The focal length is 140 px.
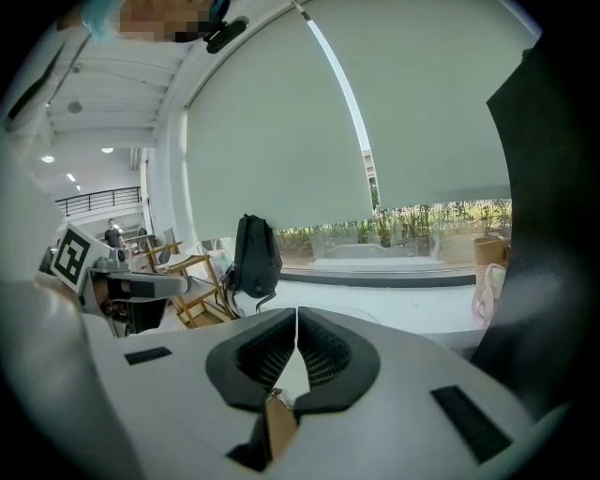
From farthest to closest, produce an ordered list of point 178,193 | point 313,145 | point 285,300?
point 178,193
point 285,300
point 313,145

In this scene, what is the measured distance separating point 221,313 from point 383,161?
141.2cm

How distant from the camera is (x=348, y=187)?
594 mm

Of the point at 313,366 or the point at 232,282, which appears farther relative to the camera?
the point at 232,282

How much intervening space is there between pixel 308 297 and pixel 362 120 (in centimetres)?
87.3

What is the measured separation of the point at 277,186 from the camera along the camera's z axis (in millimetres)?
760

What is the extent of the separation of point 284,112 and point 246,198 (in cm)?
57.5

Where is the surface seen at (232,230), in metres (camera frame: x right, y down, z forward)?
(-0.525, -0.043, 1.020)

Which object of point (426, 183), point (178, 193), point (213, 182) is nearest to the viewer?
point (426, 183)

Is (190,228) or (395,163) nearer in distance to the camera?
(395,163)

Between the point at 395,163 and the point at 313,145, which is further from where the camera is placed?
the point at 313,145

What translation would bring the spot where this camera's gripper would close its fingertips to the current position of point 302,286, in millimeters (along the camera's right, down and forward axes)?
(18, 256, 725)

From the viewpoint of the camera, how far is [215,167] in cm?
100.0

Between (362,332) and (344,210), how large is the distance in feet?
2.017

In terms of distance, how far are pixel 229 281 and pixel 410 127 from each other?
4.120 feet

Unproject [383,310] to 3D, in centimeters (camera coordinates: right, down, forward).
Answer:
(34.4, 31.0, 49.5)

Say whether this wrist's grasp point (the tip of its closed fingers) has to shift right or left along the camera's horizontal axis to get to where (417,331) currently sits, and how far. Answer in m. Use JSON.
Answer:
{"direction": "right", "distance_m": 0.405}

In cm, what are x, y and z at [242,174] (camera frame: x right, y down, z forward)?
(-39.0, -40.9, 86.7)

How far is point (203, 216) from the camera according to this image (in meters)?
1.205

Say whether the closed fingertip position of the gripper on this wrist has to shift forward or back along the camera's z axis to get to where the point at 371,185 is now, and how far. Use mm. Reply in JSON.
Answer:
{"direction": "forward", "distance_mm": 432}

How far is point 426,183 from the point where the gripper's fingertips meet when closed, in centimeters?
61.6

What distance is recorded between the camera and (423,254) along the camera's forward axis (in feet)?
2.773

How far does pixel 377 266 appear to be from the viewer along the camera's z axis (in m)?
0.770

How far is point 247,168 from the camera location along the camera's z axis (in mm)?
837

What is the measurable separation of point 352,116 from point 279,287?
100.2 cm

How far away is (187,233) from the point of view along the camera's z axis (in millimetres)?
1312

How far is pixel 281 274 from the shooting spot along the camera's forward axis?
968 millimetres
